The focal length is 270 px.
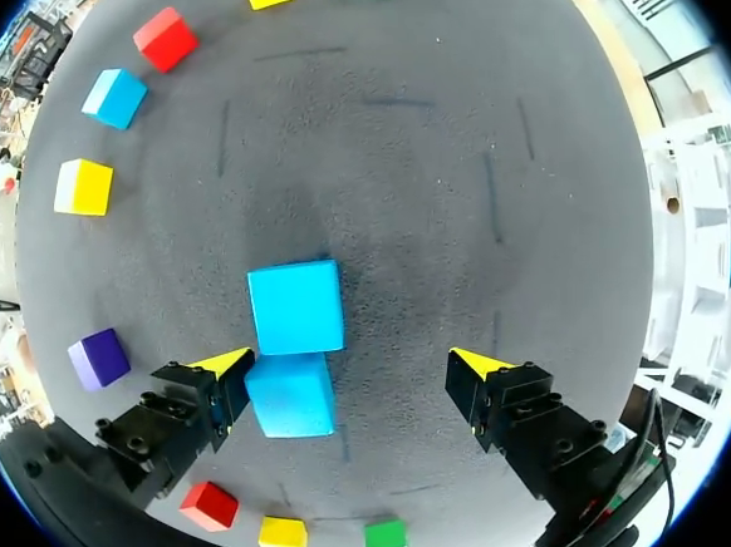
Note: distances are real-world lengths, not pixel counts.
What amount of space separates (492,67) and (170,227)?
0.20m

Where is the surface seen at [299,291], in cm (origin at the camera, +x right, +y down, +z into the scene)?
(-2.1, 0.6, 8.3)

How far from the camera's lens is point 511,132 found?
0.11 metres

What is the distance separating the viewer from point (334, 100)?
0.342 ft

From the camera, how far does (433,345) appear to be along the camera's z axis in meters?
0.12

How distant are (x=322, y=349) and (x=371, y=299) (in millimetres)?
37

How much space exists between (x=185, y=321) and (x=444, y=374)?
0.13 m

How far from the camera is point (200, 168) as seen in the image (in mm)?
103

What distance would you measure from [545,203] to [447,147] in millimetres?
63

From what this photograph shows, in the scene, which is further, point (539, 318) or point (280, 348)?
point (539, 318)

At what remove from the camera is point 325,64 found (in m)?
0.10

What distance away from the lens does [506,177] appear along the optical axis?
113mm

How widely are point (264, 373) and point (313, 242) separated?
0.06 metres

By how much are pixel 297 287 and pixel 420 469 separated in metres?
0.14

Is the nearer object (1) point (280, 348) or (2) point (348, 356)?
(1) point (280, 348)

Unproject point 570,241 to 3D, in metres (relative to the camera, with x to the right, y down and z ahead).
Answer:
(0.118, -0.017, 0.119)

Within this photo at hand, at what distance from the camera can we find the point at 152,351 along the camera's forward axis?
11.0 centimetres

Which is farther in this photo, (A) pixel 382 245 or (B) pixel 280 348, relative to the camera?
(A) pixel 382 245

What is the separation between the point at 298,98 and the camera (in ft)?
0.34

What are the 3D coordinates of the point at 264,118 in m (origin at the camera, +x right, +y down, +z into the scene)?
(-0.047, -0.072, 0.103)

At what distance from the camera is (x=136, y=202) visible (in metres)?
0.10
